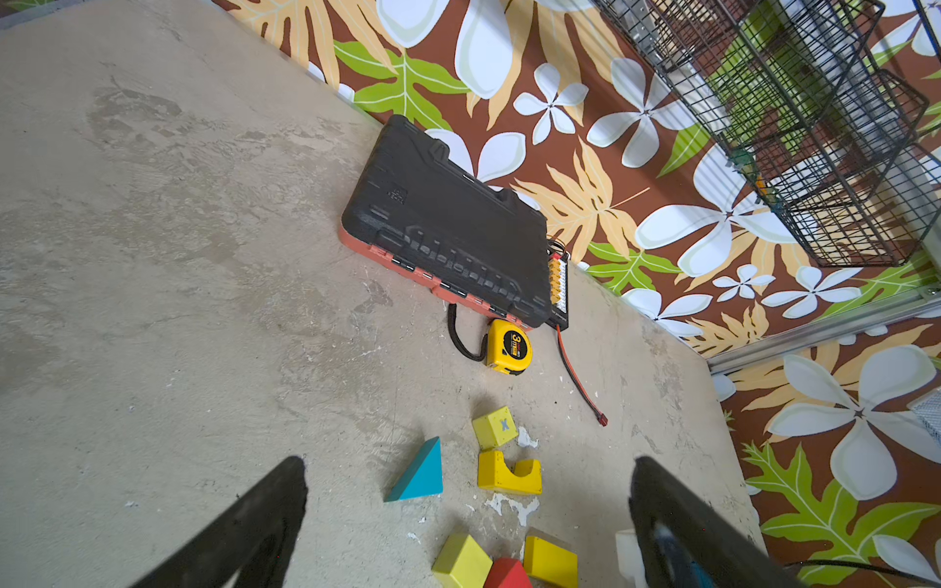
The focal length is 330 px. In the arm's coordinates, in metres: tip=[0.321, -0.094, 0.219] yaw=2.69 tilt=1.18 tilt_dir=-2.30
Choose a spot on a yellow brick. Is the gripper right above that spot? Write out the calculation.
Yellow brick: at (494, 476)
Spot straight below the gripper: (299, 522)
Offset right in the image ≈ 0.153 m
Offset up in the image ≈ 0.035 m
Image right, in the arm's axes = (cos(yaw), sin(yaw)) = (cos(2.69), sin(2.69)) = (-0.900, 0.436)
Image up, in the arm's axes = (-sin(yaw), cos(yaw)) = (-0.436, -0.900)
Move = offset right * image right + offset up * image up = 0.153 * (-0.900, 0.436) + 0.035 * (-0.436, -0.900) = (-0.153, 0.035) m
Target = tip + move = (0.321, -0.094) + (-0.153, 0.035) = (0.168, -0.059) m
Length of the move = sqrt((-0.153)^2 + 0.035^2) = 0.157 m
Lined up (within 0.02 m)? 0.157 >= 0.02, so no
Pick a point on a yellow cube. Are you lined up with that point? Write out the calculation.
Yellow cube: at (494, 427)
Spot straight below the gripper: (299, 522)
Offset right in the image ≈ 0.153 m
Offset up in the image ≈ 0.075 m
Image right, in the arm's axes = (cos(yaw), sin(yaw)) = (cos(2.69), sin(2.69)) = (-0.900, 0.436)
Image up, in the arm's axes = (-sin(yaw), cos(yaw)) = (-0.436, -0.900)
Move = offset right * image right + offset up * image up = 0.153 * (-0.900, 0.436) + 0.075 * (-0.436, -0.900) = (-0.170, -0.001) m
Target = tip + move = (0.321, -0.094) + (-0.170, -0.001) = (0.151, -0.095) m
Length of the move = sqrt((-0.170)^2 + (-0.001)^2) = 0.170 m
Lined up (within 0.02 m)? 0.170 >= 0.02, so no
